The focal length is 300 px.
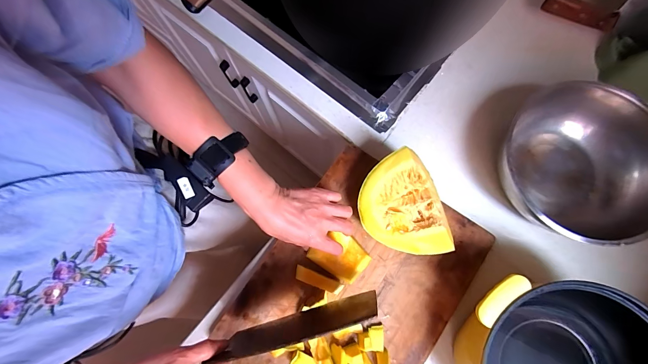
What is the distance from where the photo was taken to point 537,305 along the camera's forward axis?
0.412m

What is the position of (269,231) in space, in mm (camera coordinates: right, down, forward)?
(-67, 61, 374)

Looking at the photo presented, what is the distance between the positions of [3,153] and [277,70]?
444 millimetres

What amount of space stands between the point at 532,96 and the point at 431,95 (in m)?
0.151

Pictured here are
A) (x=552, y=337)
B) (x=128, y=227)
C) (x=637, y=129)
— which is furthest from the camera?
(x=552, y=337)

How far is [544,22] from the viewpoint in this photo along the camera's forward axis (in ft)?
1.756

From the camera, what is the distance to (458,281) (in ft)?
1.491

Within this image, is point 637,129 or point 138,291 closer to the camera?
point 138,291

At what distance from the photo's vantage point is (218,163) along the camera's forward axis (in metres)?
0.329

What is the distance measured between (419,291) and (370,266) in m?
0.078

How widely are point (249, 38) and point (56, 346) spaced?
1.719 feet

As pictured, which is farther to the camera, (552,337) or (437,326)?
(552,337)

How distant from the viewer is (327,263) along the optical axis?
442 millimetres

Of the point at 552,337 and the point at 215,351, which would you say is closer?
the point at 215,351

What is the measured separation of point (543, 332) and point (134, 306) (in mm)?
866

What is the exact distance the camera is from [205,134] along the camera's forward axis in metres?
0.331

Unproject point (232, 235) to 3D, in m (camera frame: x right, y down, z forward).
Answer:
(-0.300, 0.174, 1.002)

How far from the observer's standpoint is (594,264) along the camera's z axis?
478mm

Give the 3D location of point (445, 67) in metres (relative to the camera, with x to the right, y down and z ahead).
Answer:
(0.218, -0.205, 0.545)

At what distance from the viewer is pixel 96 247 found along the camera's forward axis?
25.1 centimetres

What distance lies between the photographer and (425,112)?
53.4 centimetres

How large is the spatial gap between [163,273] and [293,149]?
0.728 m

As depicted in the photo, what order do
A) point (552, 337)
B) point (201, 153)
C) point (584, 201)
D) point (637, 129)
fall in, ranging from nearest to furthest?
point (201, 153), point (637, 129), point (584, 201), point (552, 337)
